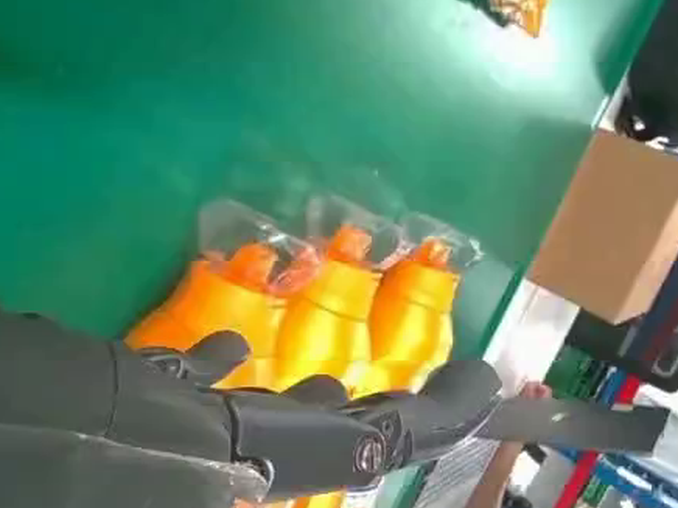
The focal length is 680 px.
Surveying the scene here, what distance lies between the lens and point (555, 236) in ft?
2.59

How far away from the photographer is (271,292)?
11.26 inches

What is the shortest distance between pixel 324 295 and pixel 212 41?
5.36 inches

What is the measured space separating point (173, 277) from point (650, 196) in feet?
2.00

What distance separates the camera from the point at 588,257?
0.77 meters

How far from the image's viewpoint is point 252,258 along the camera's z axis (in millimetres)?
280

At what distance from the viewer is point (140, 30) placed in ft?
0.75

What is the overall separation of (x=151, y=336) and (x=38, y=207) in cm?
8.1

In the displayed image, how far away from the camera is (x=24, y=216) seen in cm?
22.6

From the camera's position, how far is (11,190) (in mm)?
217

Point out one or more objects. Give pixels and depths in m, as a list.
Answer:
- bottles (322, 306): 0.335 m

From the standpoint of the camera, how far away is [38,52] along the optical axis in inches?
7.92

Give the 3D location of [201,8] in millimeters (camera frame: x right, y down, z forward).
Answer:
(-51, -91, 243)

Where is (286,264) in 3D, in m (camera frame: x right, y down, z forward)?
(-0.022, 0.004, 0.282)
